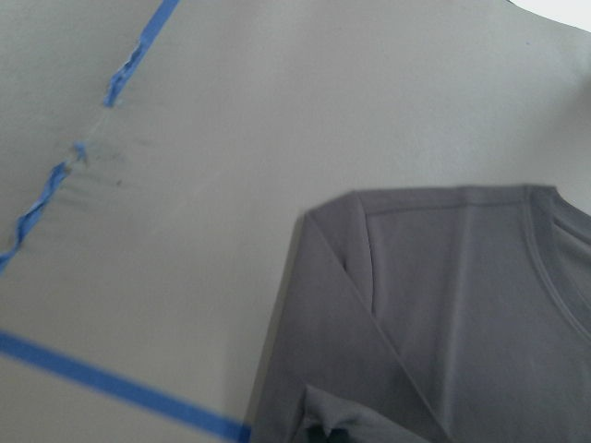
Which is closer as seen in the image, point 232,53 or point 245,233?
point 245,233

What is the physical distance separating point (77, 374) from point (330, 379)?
0.131 m

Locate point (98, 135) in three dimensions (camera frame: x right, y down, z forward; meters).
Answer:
(-0.122, -0.055, 0.265)

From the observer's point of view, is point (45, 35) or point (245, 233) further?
point (45, 35)

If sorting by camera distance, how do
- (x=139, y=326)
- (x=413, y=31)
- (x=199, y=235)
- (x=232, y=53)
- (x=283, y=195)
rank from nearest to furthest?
(x=139, y=326) < (x=199, y=235) < (x=283, y=195) < (x=232, y=53) < (x=413, y=31)

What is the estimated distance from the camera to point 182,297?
24.0 cm

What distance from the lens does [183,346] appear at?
0.231m

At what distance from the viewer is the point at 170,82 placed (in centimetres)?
28.9

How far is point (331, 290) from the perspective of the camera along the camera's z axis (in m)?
0.258

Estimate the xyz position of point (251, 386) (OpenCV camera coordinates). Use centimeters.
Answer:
(-2.4, 8.7, 23.1)

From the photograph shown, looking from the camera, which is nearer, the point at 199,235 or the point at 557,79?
the point at 199,235

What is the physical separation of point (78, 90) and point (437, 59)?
26.8 cm

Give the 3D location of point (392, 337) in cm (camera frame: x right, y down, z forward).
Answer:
(5.7, 6.7, 25.3)

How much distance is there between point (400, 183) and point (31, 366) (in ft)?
0.795

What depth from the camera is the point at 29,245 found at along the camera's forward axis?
9.20 inches

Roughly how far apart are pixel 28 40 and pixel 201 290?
201 millimetres

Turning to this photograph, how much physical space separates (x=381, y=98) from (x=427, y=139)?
1.80 inches

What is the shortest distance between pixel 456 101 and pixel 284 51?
0.139m

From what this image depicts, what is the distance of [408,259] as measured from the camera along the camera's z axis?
10.80 inches

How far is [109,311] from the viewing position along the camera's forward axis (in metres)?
0.230

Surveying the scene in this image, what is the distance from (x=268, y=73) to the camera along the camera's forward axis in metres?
0.308

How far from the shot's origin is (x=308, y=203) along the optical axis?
278mm

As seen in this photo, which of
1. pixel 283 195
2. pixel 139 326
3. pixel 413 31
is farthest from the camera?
pixel 413 31
